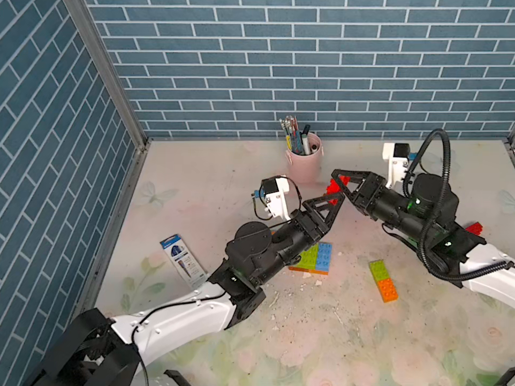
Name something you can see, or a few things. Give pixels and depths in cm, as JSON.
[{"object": "pens in cup", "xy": [296, 140], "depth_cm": 103.6}]
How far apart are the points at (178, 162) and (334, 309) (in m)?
0.633
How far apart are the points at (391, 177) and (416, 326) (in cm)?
38.5
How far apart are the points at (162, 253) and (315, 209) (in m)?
0.500
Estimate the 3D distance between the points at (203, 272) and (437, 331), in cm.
55.0
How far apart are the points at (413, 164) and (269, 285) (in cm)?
45.6
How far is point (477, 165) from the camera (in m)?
1.190
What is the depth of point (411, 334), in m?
0.863
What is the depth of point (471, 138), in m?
1.279
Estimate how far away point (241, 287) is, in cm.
63.3
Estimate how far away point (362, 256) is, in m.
0.981
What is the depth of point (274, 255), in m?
0.630
